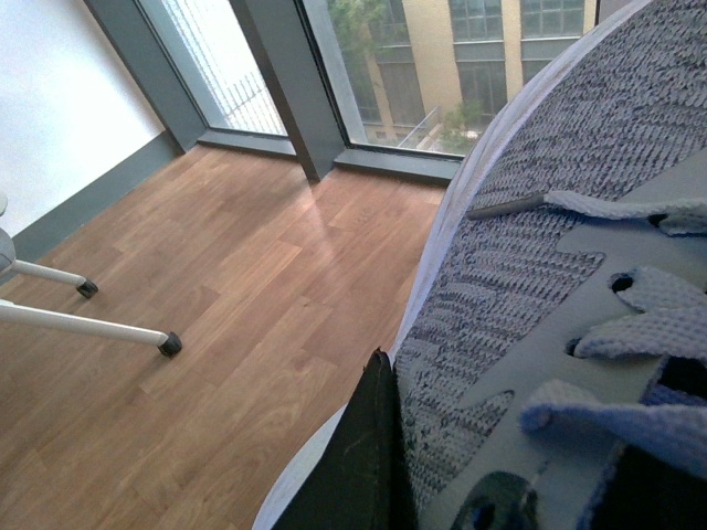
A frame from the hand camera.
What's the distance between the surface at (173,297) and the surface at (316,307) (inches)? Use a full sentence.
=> In the real scene, the surface at (173,297) and the surface at (316,307) are separated by 18.1 inches, point to point.
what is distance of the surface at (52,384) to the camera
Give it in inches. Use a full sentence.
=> The z-distance from the camera to the surface at (52,384) is 43.6 inches.
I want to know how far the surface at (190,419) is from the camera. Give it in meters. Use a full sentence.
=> Seen from the camera, the surface at (190,419) lies at a depth of 0.904 meters.
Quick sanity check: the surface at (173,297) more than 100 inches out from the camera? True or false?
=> false
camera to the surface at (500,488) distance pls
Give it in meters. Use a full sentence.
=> The surface at (500,488) has a depth from the camera of 0.062 meters.
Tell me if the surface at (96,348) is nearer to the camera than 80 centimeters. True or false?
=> false
